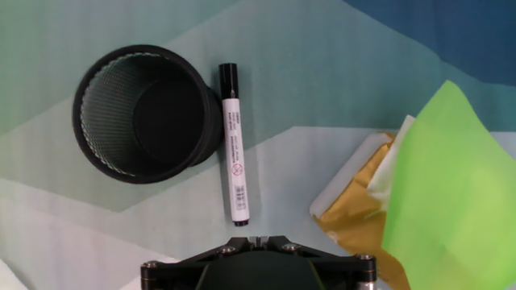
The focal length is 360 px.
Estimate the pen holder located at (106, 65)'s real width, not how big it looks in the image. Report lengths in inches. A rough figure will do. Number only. 4
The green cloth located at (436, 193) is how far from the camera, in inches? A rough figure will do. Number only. 10
